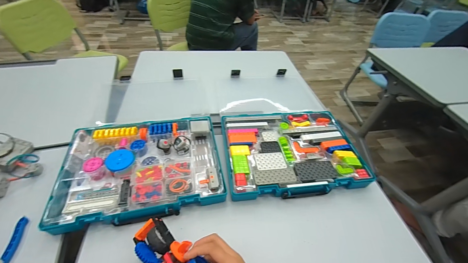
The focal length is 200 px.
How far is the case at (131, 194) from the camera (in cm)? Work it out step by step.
Edge pixels: (38, 224), (226, 195)
Real span ≈ 46.9 cm
Apparent span = √((226 − 38)² + (224 − 195)²) = 190 px
Distance from the camera = focal length × real span ÷ apparent span = 200 × 46.9 ÷ 190 = 49.4 cm
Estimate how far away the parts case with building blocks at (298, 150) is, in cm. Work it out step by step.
Edge pixels: (228, 180), (371, 172)
Real span ≈ 40.1 cm
Apparent span = √((371 − 228)² + (180 − 172)²) = 143 px
Distance from the camera = focal length × real span ÷ apparent span = 200 × 40.1 ÷ 143 = 56.1 cm
